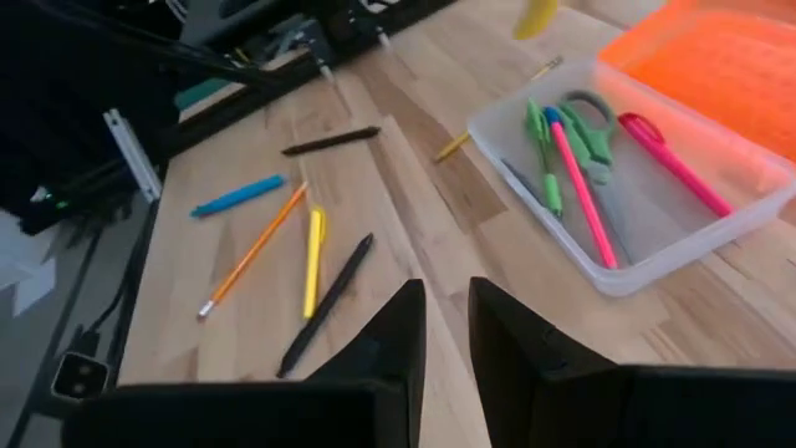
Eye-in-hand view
<question>In this photo, which way must the yellow highlighter at (316, 237) travel vertically to reach the black pen at (300, 344): up or down?</question>
<answer>down</answer>
<question>Is the pink pen at (551, 113) outside the sphere of radius 40 cm centered on the gripper fingertips? Write 1 for yes and 0 for no.</question>
<answer>0</answer>
<question>Answer right or left: where is the pink pen at (551, 113) relative to the black pen at (300, 344) in the photo?</question>
<answer>right</answer>
